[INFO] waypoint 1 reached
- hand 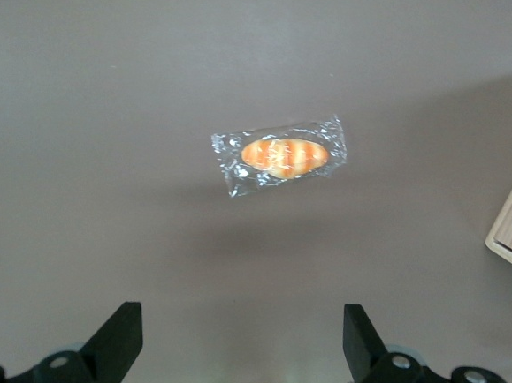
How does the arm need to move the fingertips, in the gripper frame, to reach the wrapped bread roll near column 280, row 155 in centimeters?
3.6 right, then 3.2 up, then 36.1 forward
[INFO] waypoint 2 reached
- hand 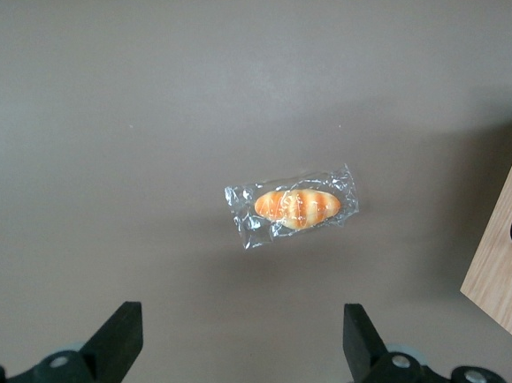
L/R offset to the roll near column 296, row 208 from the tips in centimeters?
6.0 right
